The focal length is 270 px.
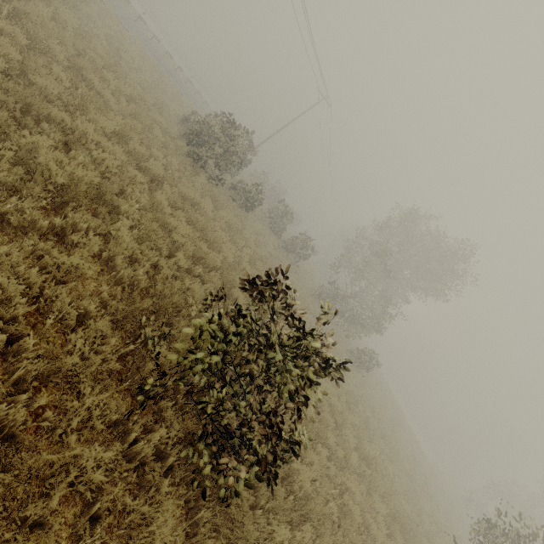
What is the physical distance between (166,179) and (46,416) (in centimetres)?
773

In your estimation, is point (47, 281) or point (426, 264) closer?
point (47, 281)

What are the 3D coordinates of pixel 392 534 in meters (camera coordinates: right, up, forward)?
(3.90, -8.51, 8.83)

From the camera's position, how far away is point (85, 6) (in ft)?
41.5

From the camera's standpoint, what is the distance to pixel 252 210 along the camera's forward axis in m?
18.5

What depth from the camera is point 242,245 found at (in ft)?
41.8

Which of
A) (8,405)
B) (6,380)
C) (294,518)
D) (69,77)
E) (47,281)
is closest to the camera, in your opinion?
(8,405)

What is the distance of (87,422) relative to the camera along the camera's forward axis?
3.30 meters

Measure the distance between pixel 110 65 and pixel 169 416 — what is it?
12.5 metres

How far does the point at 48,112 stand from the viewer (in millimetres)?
5648

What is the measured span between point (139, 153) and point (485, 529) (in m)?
16.9

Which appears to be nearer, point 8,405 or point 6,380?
point 8,405

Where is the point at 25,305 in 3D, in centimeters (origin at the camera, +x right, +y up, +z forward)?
(-277, -38, 305)

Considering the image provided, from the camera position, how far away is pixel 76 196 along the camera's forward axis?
483 centimetres

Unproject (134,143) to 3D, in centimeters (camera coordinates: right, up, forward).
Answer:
(-432, 405, 855)

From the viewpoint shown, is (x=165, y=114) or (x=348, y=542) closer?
(x=348, y=542)

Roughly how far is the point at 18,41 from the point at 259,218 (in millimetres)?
17181

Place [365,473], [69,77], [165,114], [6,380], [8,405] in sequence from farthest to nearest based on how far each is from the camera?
1. [165,114]
2. [365,473]
3. [69,77]
4. [6,380]
5. [8,405]

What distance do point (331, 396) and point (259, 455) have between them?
8421 millimetres

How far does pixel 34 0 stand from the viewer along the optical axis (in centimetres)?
800
